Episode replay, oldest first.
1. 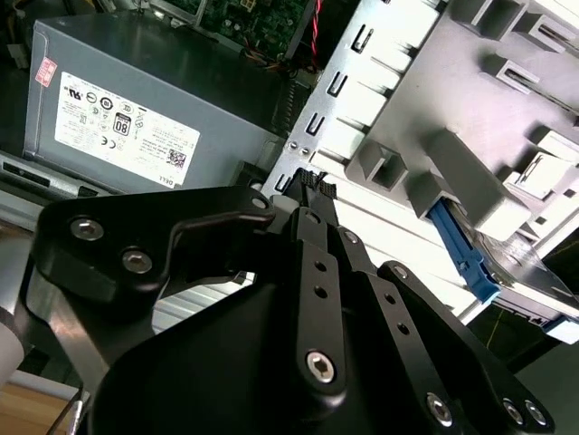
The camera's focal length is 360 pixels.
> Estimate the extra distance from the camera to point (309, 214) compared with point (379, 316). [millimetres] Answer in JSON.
{"answer_mm": 39}
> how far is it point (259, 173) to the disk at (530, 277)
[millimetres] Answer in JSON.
{"answer_mm": 232}
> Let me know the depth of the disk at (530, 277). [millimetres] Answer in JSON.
{"answer_mm": 279}
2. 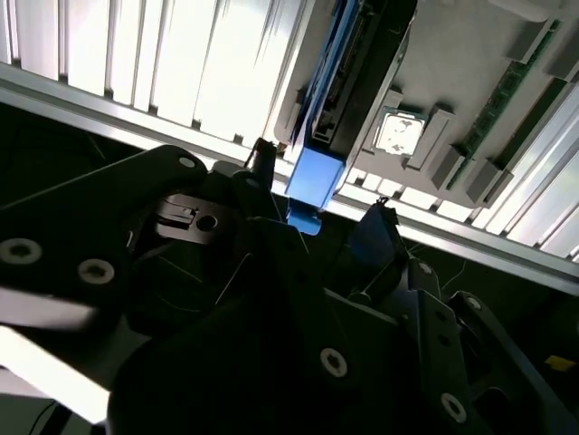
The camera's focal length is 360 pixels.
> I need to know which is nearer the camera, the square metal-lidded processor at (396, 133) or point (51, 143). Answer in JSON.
{"answer": "square metal-lidded processor at (396, 133)"}
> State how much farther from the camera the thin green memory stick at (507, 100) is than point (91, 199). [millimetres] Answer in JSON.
{"answer_mm": 187}
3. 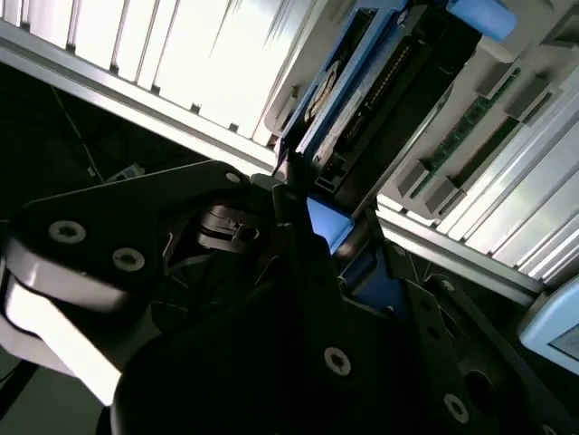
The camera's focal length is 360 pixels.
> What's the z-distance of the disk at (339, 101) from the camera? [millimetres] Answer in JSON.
{"answer_mm": 144}
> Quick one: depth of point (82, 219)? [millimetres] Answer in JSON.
{"answer_mm": 72}
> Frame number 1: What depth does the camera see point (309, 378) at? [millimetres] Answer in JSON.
{"answer_mm": 60}
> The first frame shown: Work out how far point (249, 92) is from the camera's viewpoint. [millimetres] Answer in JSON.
{"answer_mm": 238}
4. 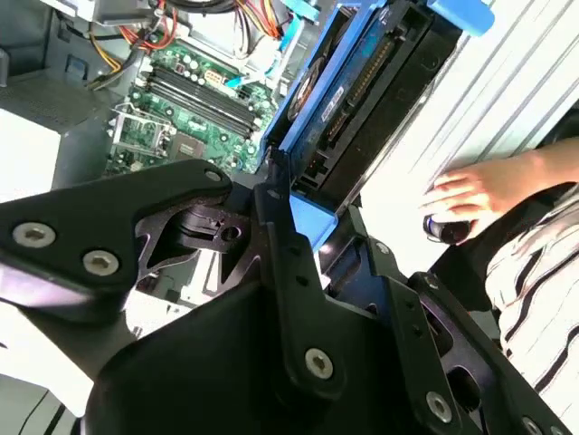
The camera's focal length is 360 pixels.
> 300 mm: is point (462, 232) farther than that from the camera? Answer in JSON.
{"answer": true}
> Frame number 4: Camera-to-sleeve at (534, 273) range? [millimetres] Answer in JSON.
{"answer_mm": 607}
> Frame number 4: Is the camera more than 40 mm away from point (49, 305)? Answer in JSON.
{"answer": true}
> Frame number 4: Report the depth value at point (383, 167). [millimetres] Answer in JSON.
{"answer_mm": 520}
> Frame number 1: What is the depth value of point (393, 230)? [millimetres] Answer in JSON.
{"answer_mm": 417}
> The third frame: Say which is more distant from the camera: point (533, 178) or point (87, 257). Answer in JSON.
{"answer": "point (533, 178)"}
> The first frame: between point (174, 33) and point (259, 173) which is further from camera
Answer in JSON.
{"answer": "point (174, 33)"}
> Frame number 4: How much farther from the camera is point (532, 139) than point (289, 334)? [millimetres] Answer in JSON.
{"answer_mm": 429}
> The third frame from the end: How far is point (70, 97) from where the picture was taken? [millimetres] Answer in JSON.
{"answer_mm": 311}
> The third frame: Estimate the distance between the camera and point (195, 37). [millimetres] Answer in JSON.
{"answer_mm": 306}
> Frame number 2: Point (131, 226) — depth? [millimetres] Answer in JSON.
{"answer_mm": 82}
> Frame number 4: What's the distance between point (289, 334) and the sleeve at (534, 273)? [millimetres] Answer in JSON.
{"answer_mm": 690}
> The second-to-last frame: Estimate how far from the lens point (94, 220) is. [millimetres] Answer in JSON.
{"answer_mm": 73}
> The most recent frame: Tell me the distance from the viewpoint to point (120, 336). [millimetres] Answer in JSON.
{"answer_mm": 66}
